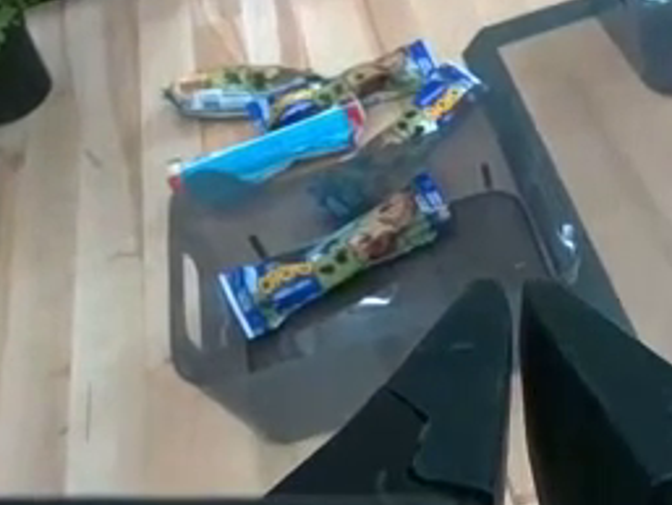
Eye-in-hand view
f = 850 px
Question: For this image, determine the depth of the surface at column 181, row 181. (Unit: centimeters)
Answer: 54.7cm

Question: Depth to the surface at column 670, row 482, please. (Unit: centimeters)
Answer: 6.0cm

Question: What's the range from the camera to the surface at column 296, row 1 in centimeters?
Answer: 68.4cm

